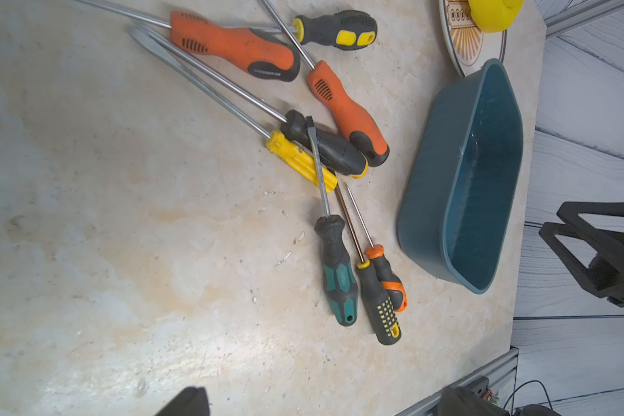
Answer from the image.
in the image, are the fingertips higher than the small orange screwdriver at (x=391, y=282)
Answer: no
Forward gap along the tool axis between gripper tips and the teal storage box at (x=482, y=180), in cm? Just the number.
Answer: 31.6
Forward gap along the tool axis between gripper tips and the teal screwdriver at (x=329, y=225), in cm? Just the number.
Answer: 14.5
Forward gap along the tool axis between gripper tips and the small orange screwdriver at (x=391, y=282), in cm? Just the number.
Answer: 17.1
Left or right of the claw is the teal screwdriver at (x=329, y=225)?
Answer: right
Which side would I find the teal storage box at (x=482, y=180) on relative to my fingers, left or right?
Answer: right
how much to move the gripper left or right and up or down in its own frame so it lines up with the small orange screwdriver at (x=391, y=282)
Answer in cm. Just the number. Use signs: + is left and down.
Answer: [-8.0, 7.8]
